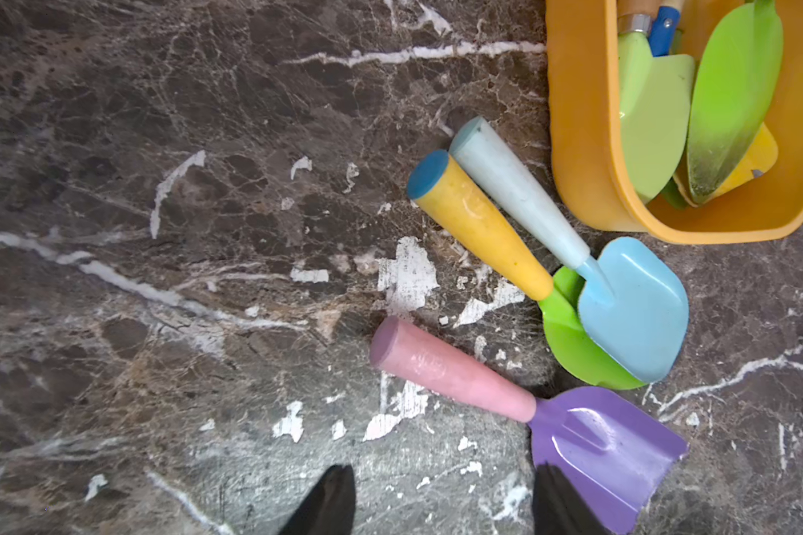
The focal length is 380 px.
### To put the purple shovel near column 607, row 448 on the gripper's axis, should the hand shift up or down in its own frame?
down

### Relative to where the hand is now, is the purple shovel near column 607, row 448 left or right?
right

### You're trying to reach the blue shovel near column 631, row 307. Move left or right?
right

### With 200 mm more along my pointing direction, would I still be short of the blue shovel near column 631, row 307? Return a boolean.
false

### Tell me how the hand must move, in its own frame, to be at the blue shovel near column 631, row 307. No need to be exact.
0.12 m to the right; 0.05 m down; 0.15 m forward

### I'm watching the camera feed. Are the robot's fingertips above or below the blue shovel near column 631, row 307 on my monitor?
below

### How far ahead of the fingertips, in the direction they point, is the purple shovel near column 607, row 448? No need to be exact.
0.10 m

